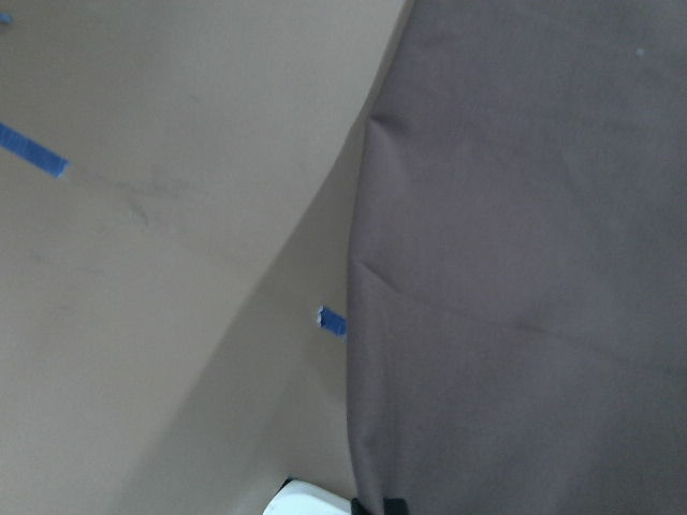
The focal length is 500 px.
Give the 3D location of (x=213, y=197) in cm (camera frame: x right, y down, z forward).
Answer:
(-6.8, -3.3, 26.0)

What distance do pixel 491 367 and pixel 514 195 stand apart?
9.4 centimetres

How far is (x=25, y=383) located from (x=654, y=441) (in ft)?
1.105

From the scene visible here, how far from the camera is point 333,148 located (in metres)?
0.264

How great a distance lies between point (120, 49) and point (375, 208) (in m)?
0.151

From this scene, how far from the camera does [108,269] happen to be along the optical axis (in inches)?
10.11

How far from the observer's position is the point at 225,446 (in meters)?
0.270

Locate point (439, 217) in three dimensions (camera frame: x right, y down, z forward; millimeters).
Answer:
(51, -23, 266)

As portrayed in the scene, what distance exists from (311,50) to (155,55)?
3.11 inches

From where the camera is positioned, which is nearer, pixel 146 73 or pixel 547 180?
pixel 146 73

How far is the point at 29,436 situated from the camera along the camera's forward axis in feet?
0.849

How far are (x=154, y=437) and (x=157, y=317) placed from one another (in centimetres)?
6.5

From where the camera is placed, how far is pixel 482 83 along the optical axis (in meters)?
0.270

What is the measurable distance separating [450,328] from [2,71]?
0.851 feet

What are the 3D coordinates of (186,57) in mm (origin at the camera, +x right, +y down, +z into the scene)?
(-80, -103, 253)

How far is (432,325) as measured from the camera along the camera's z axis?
263mm

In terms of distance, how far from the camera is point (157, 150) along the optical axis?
0.255 m

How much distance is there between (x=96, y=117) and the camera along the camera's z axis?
9.86 inches

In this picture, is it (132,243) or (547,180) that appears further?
(547,180)

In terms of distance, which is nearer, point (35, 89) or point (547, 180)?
point (35, 89)

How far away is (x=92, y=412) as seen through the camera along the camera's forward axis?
0.261 meters
